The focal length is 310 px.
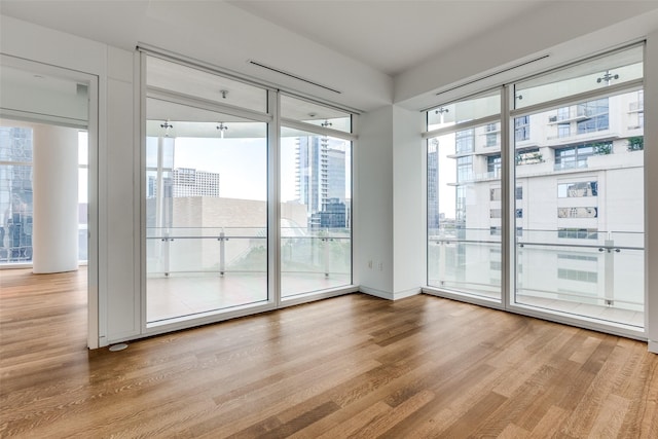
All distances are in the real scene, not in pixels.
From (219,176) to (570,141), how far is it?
4.07 m

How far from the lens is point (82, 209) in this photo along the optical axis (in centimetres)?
756

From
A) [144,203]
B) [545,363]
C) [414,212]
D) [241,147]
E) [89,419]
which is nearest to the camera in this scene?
[89,419]

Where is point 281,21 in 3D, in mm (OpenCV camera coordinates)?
(-502, -2085, 3287)

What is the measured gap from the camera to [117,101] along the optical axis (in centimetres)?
286

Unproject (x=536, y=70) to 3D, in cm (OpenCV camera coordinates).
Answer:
(231, -167, 349)

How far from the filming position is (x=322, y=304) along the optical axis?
4.24m

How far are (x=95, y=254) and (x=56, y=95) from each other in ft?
7.72

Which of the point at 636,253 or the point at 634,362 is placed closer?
the point at 634,362

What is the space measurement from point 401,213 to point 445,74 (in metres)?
1.90

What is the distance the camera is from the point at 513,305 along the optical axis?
384cm

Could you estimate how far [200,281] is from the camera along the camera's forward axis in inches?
147

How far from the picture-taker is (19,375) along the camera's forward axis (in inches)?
90.7

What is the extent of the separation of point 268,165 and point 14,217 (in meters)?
6.67

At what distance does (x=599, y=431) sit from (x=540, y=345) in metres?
1.22

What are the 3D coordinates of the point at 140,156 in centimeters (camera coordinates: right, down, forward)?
(-180, -60, 299)

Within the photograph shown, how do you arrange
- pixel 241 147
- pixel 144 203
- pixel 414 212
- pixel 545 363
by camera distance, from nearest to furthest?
pixel 545 363
pixel 144 203
pixel 241 147
pixel 414 212

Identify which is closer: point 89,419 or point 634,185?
point 89,419

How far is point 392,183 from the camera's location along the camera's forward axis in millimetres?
4512

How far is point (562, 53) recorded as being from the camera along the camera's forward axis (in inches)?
123

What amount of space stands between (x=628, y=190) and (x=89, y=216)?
518cm

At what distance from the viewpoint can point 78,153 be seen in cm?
701

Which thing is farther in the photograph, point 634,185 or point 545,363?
point 634,185
